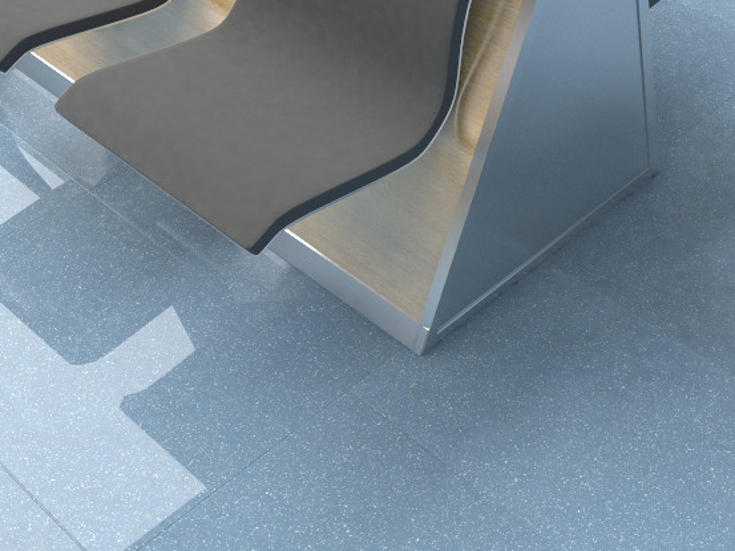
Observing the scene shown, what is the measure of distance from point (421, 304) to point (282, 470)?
0.38m

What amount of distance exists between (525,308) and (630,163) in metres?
0.41

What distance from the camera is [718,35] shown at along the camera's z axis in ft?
9.21

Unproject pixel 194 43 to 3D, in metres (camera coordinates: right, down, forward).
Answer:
(-0.30, -0.41, 2.07)

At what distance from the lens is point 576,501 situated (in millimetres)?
1837

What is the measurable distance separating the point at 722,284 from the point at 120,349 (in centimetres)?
111

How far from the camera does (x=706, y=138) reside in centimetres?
251

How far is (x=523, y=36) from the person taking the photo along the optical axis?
1773 millimetres

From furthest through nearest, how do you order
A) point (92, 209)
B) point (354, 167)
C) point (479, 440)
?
1. point (92, 209)
2. point (479, 440)
3. point (354, 167)

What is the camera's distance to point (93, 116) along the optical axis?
6.22 feet

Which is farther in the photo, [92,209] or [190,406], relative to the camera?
[92,209]

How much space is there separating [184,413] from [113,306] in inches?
11.5

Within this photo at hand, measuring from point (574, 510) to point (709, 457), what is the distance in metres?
0.25

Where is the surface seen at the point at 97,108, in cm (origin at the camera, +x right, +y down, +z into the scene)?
(-43, -27, 190)

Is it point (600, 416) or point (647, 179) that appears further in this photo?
point (647, 179)

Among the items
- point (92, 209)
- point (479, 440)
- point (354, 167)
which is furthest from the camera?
point (92, 209)

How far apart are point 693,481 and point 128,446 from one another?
904 mm

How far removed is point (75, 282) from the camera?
2.19 meters

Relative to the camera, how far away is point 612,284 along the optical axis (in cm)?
218

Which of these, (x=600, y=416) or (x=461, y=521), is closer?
(x=461, y=521)

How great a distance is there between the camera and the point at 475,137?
6.16ft

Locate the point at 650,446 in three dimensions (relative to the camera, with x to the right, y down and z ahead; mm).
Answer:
(462, 279, 1913)

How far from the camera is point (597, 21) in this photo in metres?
1.93
